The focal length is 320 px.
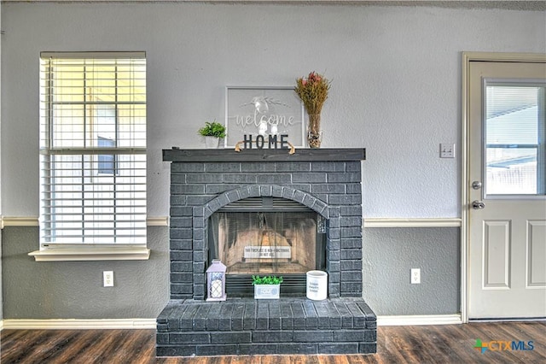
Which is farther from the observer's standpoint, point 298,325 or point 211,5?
point 211,5

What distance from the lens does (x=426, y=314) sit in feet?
7.98

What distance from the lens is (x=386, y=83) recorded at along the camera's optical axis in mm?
2410

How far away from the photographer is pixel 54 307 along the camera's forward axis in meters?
2.37

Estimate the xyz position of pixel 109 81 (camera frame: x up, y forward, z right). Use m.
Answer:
(0.75, 2.41, -1.21)

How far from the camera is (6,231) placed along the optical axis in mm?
2361

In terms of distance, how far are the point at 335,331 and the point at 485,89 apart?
2.07m

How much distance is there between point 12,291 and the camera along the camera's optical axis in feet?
7.77

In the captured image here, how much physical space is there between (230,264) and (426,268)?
147 cm

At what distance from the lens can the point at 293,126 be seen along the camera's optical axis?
239 cm

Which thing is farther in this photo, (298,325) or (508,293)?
(508,293)

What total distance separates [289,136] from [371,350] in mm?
1511

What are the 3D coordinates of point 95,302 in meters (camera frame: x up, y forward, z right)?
(-0.89, 2.38, -1.30)

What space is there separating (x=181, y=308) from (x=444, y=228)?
6.44 ft

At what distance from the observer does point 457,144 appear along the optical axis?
2.42 metres

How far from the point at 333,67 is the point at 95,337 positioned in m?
2.55

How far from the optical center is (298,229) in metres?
2.41

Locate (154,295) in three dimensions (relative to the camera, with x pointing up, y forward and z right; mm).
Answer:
(-834, 2393, -871)

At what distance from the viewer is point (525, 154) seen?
248cm

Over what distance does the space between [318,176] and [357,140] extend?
43 centimetres
